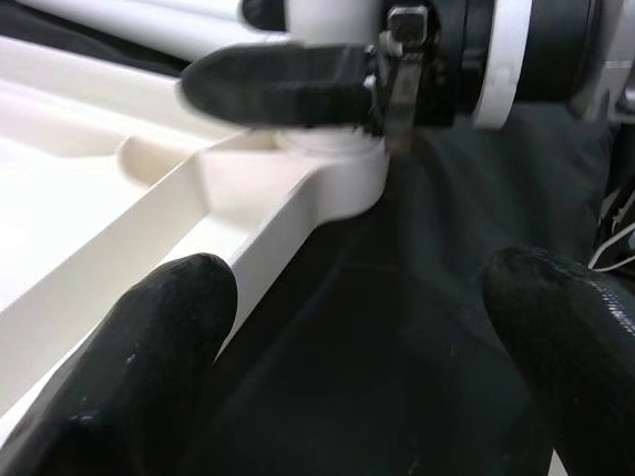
Depth to the spot at pixel column 521, row 296, please. 3.2in
Work out how far the spot at pixel column 313, row 313 is from the camera's viewpoint. 6.8in
What's the additional depth of the spot at pixel column 360, row 251 compared with the spot at pixel column 174, row 426? 5.3in
what is distance of the spot at pixel column 511, row 472 to the camera 5.2in
is the camera less than 3.8in away from the spot at pixel column 122, row 333 yep
